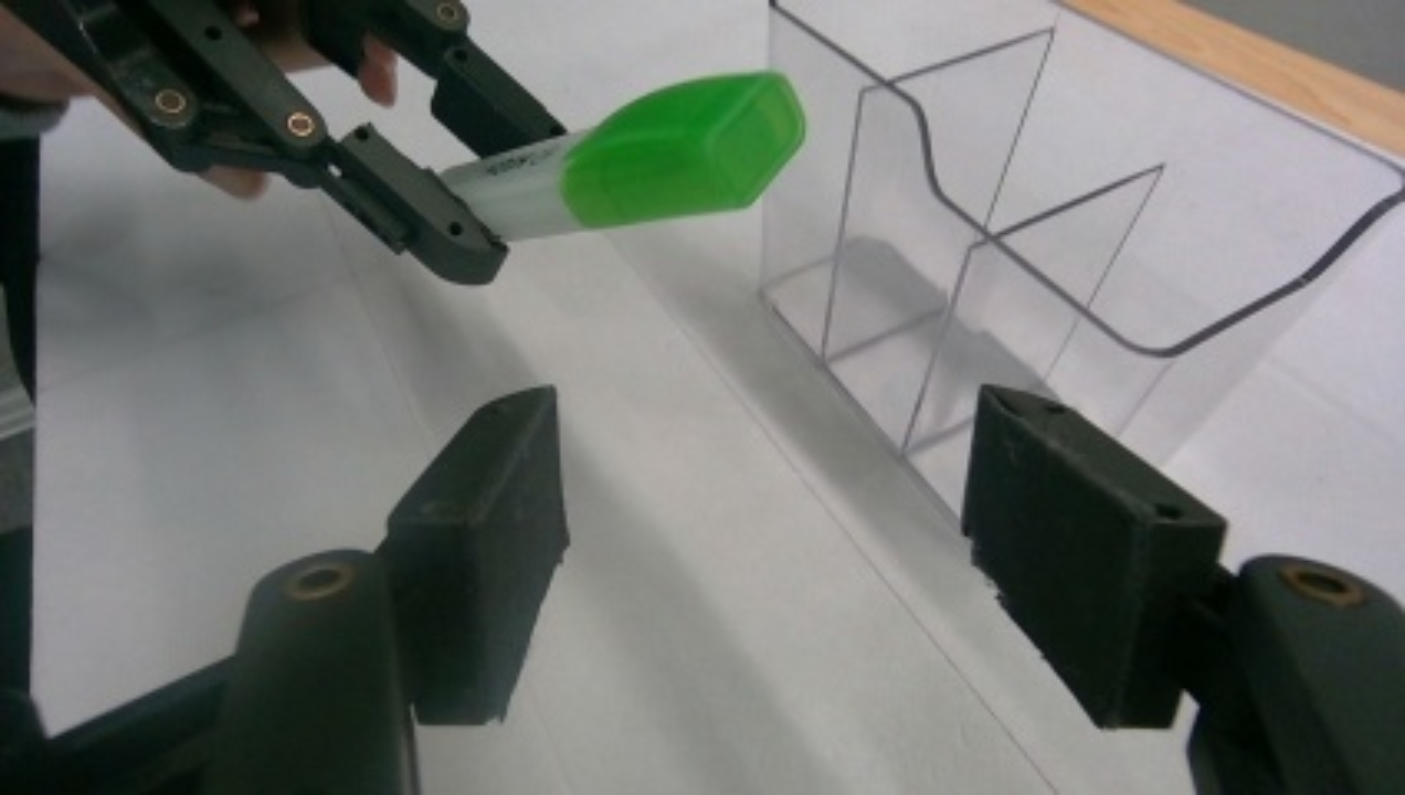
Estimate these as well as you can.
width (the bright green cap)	2.1 centimeters
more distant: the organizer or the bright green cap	the organizer
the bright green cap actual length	4.3 centimeters
